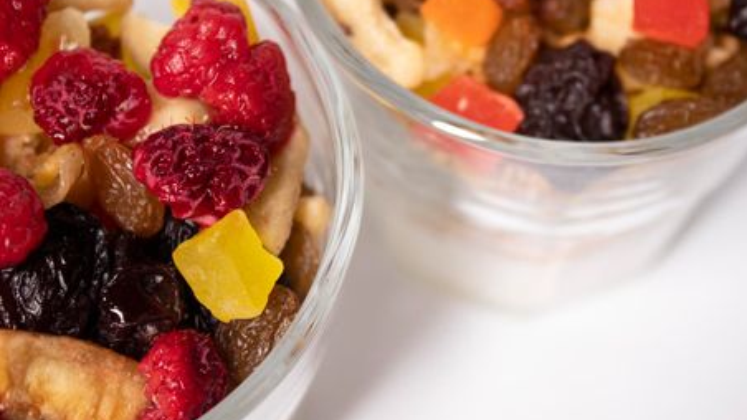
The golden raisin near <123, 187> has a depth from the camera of 10.9 inches.
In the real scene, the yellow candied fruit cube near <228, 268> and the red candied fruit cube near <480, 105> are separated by 2.5 inches, point to point.
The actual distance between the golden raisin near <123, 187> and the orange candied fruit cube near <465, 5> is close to 2.9 inches.
